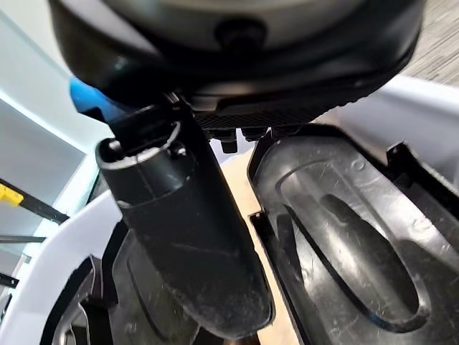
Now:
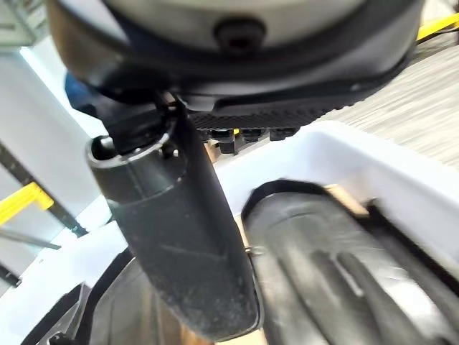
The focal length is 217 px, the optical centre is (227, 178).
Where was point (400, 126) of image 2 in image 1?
hidden
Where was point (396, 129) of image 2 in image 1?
hidden
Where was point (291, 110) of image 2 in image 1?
on the gripper
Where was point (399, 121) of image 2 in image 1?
hidden
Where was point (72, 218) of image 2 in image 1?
[48, 208]
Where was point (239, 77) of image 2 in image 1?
on the gripper
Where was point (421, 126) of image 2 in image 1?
hidden
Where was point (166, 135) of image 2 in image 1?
moved
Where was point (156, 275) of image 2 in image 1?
on the gripper
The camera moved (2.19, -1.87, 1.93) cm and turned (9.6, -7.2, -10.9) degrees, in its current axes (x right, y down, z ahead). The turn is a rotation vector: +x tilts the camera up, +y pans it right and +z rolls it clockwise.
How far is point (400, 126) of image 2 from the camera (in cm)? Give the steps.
In image 1: hidden, so can't triangulate
Depth ≈ 105.7 cm
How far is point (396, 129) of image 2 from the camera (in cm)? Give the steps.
In image 1: hidden, so can't triangulate
Depth ≈ 105.3 cm
